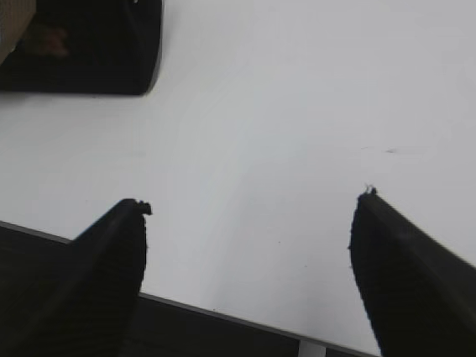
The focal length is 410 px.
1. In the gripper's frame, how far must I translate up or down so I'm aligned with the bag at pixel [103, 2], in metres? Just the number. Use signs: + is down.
-0.040
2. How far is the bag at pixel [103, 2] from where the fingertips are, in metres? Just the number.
0.274
